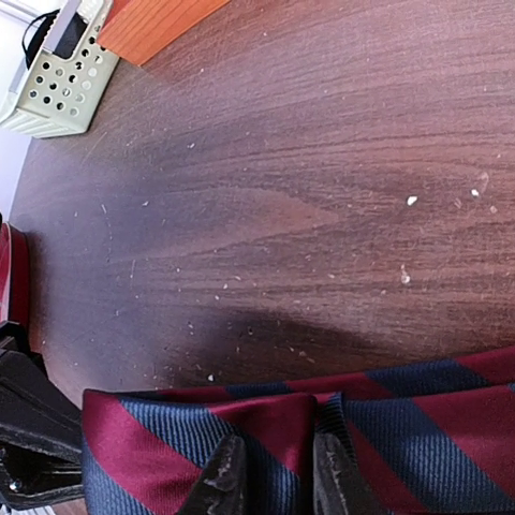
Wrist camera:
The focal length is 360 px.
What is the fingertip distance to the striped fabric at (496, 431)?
0.060m
